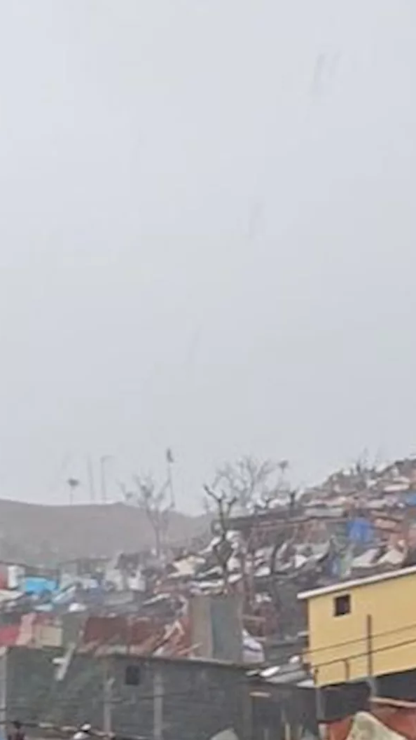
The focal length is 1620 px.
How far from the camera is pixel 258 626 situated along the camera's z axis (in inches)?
1345

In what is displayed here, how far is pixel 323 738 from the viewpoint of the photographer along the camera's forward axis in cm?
2696

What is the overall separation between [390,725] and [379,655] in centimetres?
429

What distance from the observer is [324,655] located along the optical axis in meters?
29.9

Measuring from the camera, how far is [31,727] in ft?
58.8

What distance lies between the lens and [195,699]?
2789cm

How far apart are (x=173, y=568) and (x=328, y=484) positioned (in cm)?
492

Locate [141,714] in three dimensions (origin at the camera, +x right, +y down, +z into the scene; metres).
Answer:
(-1.15, 5.91, 27.48)

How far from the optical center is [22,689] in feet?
87.6

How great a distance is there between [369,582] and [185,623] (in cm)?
463

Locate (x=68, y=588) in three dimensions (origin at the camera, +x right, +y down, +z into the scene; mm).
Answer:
(-3663, 5734, 42365)

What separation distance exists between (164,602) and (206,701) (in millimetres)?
8173

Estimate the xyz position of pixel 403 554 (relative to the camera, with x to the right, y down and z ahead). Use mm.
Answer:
(3993, 3770, 32951)

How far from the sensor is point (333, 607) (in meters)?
29.8

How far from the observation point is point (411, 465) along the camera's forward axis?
4235 cm

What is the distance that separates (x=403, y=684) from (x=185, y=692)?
12.8ft

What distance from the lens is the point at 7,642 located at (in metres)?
29.9
